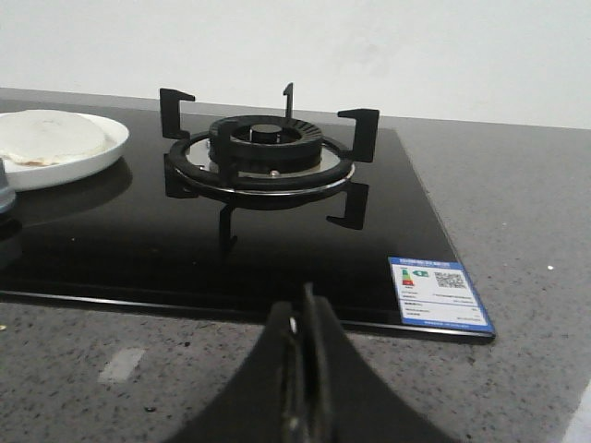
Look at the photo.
[request] At what distance from the camera does the small energy label at pixel 439,291 appear, in centimetres?
[reply] 27 centimeters.
[request] Say whether the point at 455,51 is located less than 84 centimeters from the camera that shot this. (Y/N)
[reply] Y.
[request] camera distance: the point at 546,427 less than the point at 436,68? (Y/N)
[reply] Y.
[request] Is it the point at 375,277 or the point at 214,170 that's closer to the camera?
[reply] The point at 375,277.
[request] The point at 405,423 further away than the point at 142,392? (Y/N)
[reply] N.
[request] I want to know how far the point at 455,51 is from the point at 436,68. In centimetres, please.
[reply] 3 centimeters.
